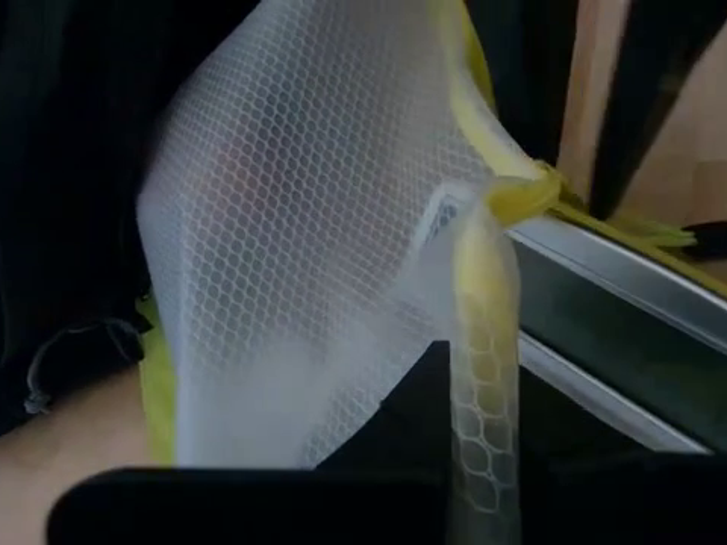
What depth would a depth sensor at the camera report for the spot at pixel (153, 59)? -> Roughly 0.199m from the viewpoint.
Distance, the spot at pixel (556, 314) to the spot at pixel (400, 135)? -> It comes to 0.085m.
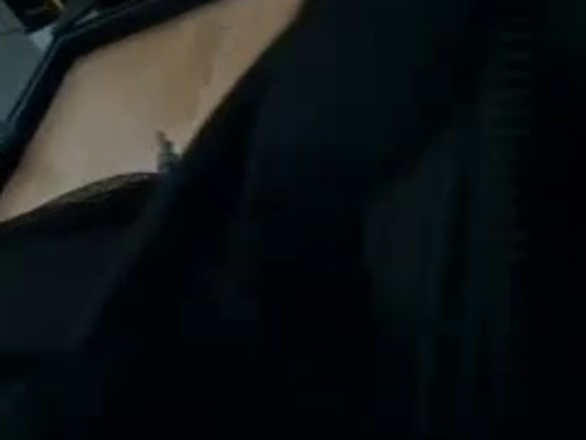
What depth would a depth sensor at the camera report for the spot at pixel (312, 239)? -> Roughly 0.095m from the viewpoint.
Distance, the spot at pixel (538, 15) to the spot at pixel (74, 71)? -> It comes to 0.589m.
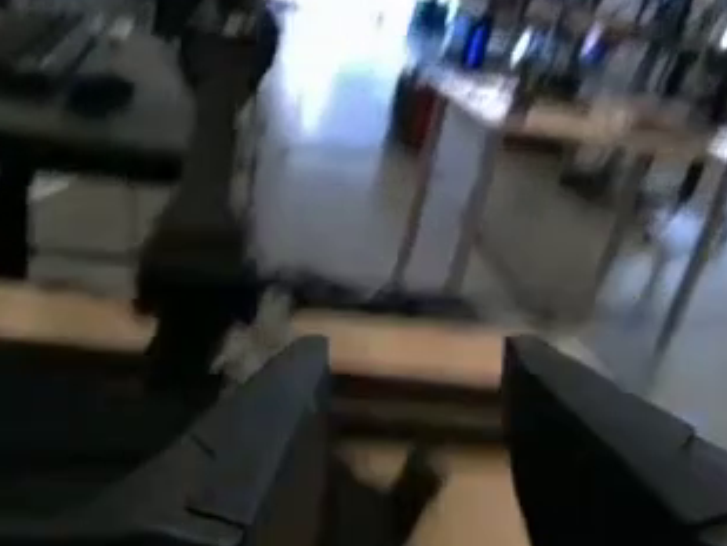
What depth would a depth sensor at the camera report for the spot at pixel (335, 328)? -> Roughly 0.704m from the viewpoint.
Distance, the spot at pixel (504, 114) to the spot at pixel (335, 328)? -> It comes to 2.240m.
